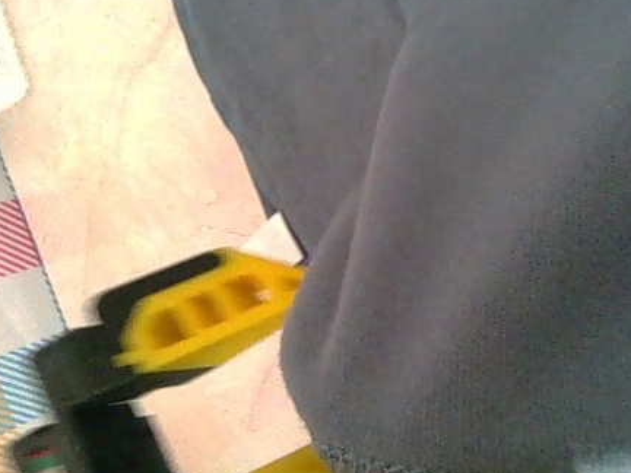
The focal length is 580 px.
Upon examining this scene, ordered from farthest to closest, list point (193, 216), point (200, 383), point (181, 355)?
1. point (200, 383)
2. point (193, 216)
3. point (181, 355)

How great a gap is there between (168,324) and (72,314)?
552 millimetres

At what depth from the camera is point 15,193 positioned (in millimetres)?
728

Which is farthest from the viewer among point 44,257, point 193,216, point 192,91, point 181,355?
point 44,257

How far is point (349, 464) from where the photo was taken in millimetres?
70

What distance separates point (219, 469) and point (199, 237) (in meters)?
0.224

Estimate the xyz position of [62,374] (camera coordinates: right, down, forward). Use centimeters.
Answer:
(-6.8, 3.7, 15.8)

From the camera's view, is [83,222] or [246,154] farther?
[83,222]

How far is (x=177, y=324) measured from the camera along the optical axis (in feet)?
0.545

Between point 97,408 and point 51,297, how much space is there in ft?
2.076

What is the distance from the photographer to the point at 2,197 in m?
0.718

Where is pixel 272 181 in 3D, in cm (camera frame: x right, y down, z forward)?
(-2.2, -2.9, 30.9)

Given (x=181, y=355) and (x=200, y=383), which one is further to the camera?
(x=200, y=383)

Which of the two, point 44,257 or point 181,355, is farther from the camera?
point 44,257

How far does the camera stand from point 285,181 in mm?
300

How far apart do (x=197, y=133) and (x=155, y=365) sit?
24.6 cm

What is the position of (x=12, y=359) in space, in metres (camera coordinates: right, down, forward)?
(-0.357, 0.147, 0.699)

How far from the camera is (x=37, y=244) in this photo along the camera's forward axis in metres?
0.673

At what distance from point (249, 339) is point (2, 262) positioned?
630mm

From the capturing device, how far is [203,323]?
16.6 centimetres

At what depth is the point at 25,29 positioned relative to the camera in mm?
523

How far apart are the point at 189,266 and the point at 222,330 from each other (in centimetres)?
2.1

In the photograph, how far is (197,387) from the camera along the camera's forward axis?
48.9cm
